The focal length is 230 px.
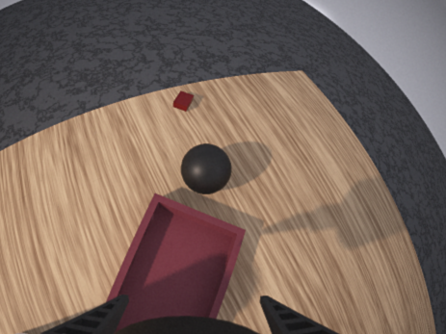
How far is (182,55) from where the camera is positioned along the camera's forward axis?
5.349 ft

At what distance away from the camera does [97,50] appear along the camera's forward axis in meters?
1.47

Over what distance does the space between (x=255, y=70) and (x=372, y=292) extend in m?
1.80

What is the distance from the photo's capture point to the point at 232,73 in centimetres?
165.1

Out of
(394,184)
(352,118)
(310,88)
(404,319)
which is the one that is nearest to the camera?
(404,319)

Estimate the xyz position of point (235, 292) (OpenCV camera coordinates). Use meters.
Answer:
(0.015, 0.124, 0.205)

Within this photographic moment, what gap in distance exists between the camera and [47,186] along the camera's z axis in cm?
20.2

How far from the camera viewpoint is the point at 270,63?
6.177ft

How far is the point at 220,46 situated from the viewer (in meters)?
1.83

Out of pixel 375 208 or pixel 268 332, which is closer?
pixel 268 332

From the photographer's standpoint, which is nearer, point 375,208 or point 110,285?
point 110,285

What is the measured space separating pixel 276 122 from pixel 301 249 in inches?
7.32

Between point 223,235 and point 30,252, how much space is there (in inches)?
8.22

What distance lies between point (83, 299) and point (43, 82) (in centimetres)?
171.5

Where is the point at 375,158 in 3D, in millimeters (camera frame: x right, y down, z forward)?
(1329, -123, 1704)

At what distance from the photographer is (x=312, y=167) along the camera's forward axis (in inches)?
12.41

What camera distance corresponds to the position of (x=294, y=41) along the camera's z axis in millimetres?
2341
